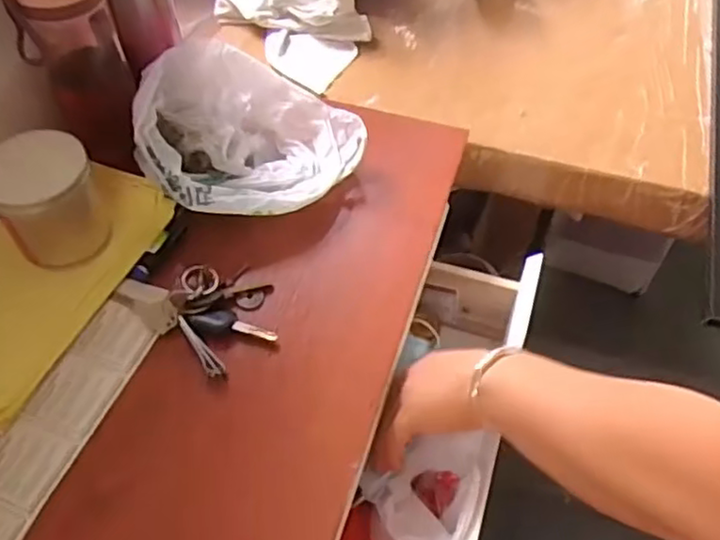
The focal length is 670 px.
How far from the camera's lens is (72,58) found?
0.580 m

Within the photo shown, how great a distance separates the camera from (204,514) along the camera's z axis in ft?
1.466

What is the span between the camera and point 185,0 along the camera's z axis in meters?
0.841

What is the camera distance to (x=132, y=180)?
0.581 meters

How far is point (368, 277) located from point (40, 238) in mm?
259

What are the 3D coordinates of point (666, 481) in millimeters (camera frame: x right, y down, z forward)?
(162, 112, 353)

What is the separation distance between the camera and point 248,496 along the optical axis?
459 millimetres

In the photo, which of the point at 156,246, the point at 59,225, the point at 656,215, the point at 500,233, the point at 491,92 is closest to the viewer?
the point at 59,225

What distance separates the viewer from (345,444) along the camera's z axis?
19.21 inches

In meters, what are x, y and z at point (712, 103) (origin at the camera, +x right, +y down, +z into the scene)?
(0.409, -0.193, 0.773)

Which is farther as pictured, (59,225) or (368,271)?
(368,271)

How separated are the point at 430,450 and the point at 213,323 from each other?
0.225 meters

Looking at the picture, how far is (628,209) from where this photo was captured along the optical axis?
72.0cm

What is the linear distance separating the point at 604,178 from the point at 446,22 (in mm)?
313

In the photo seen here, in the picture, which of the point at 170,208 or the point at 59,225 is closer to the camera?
the point at 59,225

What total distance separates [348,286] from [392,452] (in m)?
0.141

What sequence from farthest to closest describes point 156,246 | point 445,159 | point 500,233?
point 500,233 > point 445,159 > point 156,246

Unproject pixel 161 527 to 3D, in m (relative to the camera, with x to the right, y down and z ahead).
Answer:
(-0.130, 0.168, 0.437)

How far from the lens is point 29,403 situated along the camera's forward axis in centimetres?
48.4

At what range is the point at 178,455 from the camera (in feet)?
1.537

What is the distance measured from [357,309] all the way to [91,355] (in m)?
0.210

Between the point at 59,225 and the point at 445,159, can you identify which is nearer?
the point at 59,225

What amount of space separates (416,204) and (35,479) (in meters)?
0.373
